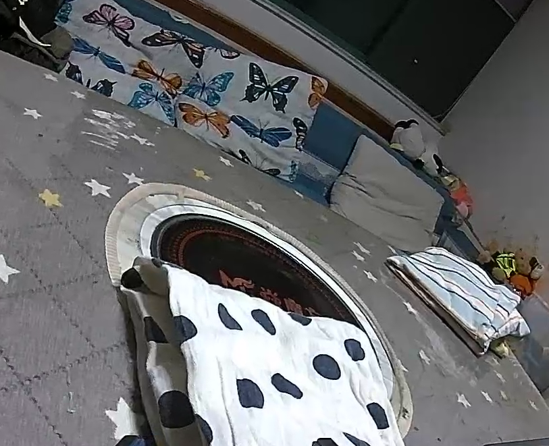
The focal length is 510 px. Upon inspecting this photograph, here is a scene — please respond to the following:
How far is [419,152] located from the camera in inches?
101.19

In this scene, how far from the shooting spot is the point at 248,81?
205.5 centimetres

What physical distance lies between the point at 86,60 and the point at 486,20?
8.818 feet

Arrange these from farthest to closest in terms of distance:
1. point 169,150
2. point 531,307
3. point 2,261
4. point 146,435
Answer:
point 531,307 > point 169,150 > point 2,261 > point 146,435

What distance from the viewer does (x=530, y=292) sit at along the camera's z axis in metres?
2.151

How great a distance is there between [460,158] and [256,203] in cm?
280.9

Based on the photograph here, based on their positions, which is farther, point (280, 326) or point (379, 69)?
point (379, 69)

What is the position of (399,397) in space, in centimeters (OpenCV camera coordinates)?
(11.6, 15.4, 42.6)

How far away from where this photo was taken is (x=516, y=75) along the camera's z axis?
2.953 m

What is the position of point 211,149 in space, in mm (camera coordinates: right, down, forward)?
(-87, -106, 708)

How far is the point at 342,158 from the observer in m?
2.377

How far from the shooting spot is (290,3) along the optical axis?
2832 mm

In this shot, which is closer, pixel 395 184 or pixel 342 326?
pixel 342 326

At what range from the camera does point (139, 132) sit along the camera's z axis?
599 millimetres

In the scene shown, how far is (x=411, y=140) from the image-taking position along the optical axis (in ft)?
8.436

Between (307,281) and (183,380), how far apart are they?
298 mm

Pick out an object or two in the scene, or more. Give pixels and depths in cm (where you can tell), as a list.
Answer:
- striped folded cloth (460, 283): 76.0 cm
- round dark glass hotplate (226, 250)

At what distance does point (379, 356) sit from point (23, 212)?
350mm
